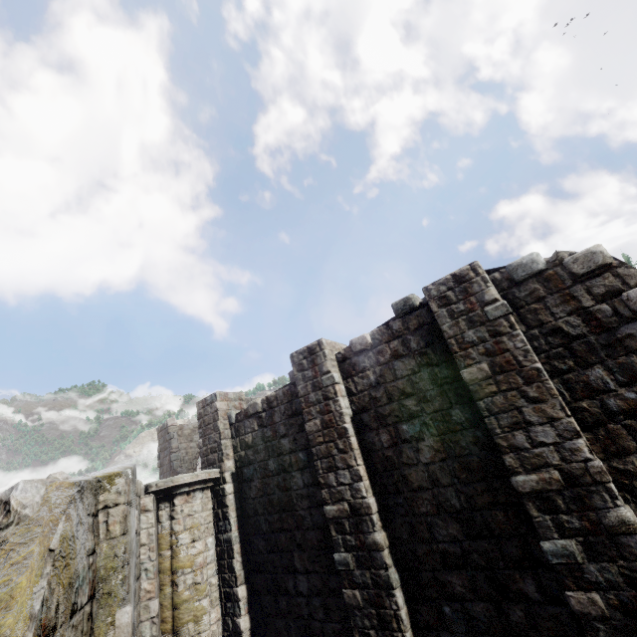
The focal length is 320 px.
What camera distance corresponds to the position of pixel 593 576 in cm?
476

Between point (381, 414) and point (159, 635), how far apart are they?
7.37m

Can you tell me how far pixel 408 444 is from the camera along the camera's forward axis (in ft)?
23.6

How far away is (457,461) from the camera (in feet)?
21.4

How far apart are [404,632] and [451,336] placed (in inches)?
228

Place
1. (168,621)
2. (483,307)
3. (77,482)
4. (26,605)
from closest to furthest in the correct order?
(26,605), (77,482), (483,307), (168,621)

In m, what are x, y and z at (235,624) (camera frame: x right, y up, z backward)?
(-2.26, -8.33, -8.67)

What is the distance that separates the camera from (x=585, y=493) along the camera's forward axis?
500 centimetres

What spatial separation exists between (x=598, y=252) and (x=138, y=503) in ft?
37.1

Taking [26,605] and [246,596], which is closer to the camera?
[26,605]

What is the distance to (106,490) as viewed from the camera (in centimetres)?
427

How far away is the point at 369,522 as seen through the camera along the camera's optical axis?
22.9 ft

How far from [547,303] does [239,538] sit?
1027 centimetres

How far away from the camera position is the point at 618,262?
5.66m

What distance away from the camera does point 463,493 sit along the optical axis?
635cm

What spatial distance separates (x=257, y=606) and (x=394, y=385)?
24.2ft

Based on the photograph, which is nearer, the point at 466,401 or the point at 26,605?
the point at 26,605

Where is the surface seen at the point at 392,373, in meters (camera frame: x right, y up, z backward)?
(1.81, -1.35, -7.78)

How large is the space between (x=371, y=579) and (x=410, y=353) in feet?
15.9

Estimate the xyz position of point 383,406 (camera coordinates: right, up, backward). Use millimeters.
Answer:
(1586, -2142, -7746)

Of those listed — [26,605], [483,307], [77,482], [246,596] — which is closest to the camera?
[26,605]

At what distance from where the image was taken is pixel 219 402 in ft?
36.9

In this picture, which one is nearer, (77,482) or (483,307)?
(77,482)
